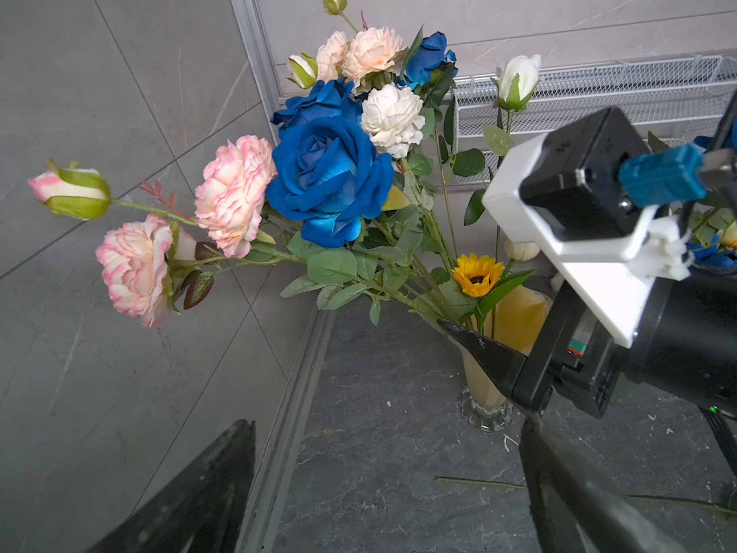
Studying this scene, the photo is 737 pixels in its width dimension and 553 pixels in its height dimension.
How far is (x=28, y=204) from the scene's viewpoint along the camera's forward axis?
0.26 metres

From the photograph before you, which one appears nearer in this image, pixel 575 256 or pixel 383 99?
pixel 575 256

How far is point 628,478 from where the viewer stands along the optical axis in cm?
44.0

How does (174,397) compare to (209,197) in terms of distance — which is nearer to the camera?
(209,197)

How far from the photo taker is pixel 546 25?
1.565 feet

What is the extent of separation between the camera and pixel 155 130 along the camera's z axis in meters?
0.38

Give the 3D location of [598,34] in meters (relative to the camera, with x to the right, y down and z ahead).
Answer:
(0.380, -0.373, 0.473)

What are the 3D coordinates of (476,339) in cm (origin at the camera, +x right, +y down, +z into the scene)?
(6.4, 3.5, 18.0)

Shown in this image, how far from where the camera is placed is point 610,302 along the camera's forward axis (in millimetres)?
126

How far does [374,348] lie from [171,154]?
0.48 meters

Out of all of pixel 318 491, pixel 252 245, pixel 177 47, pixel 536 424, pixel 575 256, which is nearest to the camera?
pixel 536 424

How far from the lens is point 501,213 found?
12.1 centimetres

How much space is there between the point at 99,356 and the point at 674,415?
794 mm

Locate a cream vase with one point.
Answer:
(513, 326)

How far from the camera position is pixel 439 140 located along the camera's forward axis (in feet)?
1.26

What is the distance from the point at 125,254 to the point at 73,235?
0.512 ft

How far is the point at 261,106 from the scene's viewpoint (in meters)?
0.59

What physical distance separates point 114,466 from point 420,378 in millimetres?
451
